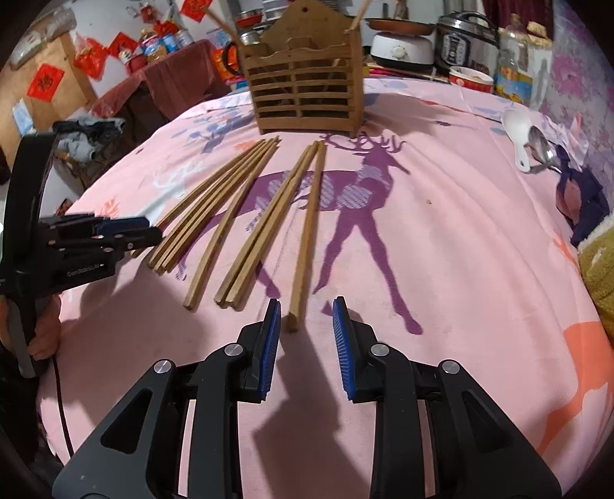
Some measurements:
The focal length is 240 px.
- What is the true 3D distance from the spot at (296, 149) to the holder at (307, 96)? Tell me briefly.
- About 73 mm, straight-line.
- what is distance of the holder at (307, 96) to the camera
Tell me briefly.
- Looks like 247 mm.
- Judge whether the spot at (474, 299) lies more than 60 mm away from the camera.
- yes
- Tell me whether the spot at (221, 109) is closer to the camera than the spot at (228, 74).
- yes
- At what distance from the camera does the spot at (496, 164) appear? Tell me briefly.
- It's about 193 mm away.
- What's the z-distance of the spot at (296, 149) from the camera? Tell me briefly.
- That's 256 mm.
- Which sits closer to the camera, the spot at (251, 347) or the spot at (218, 335), in this frame? Tell me briefly.
- Pretty sure it's the spot at (251, 347).
